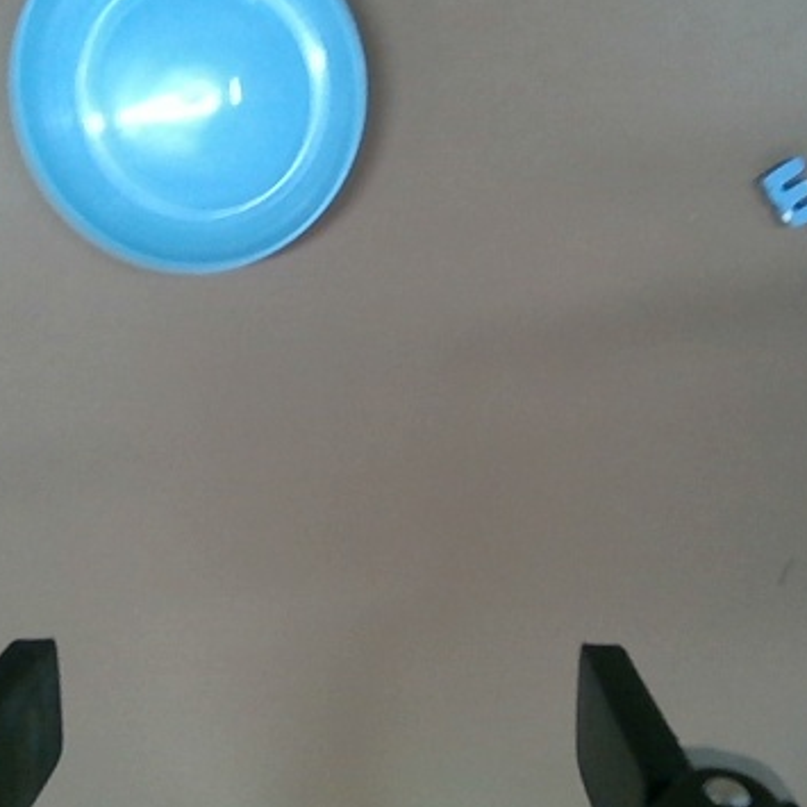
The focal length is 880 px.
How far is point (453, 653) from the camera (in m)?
0.60
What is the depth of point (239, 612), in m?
0.60
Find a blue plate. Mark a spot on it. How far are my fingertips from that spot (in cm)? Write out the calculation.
Where the fingertips would meet: at (317, 693), depth ≈ 16.4 cm
Blue plate: at (192, 60), depth ≈ 50.4 cm
Forward = object depth − fingertip depth = 50.4 − 16.4 = 34.0 cm
Right of the fingertips ≈ -9.4 cm
Down from the fingertips ≈ -23.4 cm
Distance = √(forward² + right² + down²) = √(34.0² + (-9.4)² + (-23.4)²) = 42.3 cm
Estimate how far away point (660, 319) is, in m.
0.54
